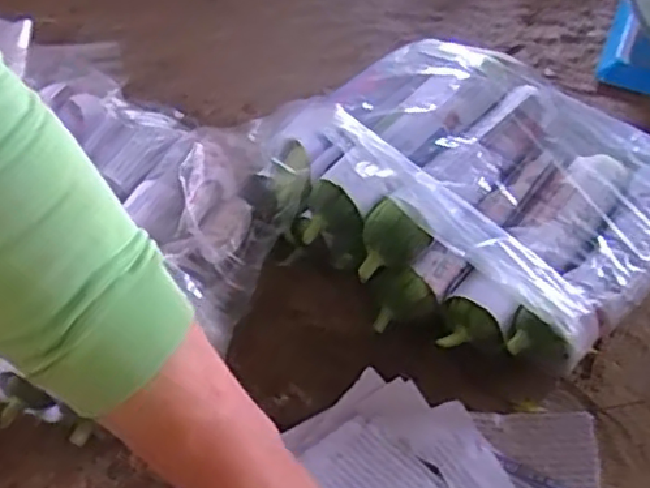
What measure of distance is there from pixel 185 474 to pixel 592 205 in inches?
16.51

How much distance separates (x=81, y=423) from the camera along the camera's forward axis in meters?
0.544

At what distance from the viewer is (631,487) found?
0.541 metres

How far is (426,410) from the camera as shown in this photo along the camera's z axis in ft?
1.883

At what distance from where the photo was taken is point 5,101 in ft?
1.020

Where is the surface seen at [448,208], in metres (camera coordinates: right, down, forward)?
(0.094, -0.027, 0.586)

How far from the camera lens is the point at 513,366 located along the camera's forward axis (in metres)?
0.586

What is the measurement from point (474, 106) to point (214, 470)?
1.406 ft

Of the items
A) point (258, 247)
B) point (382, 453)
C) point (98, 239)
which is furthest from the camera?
point (258, 247)

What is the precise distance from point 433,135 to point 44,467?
0.386 meters

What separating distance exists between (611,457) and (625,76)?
1.449ft

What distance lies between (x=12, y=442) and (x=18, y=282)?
297 millimetres

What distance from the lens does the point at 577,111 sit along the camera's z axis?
697 mm

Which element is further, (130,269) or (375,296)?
(375,296)

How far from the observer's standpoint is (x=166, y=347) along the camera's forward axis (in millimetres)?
345

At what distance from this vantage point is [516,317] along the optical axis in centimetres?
57.4

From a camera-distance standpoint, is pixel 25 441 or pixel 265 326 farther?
pixel 265 326

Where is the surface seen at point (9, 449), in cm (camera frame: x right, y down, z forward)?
(-22.6, 14.7, 57.3)

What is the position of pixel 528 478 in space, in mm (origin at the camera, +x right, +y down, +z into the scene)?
(143, 164, 542)

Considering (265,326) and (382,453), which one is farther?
(265,326)

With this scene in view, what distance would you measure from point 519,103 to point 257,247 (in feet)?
0.847

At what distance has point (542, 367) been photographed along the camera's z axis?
1.905ft

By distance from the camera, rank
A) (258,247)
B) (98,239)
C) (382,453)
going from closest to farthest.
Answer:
1. (98,239)
2. (382,453)
3. (258,247)
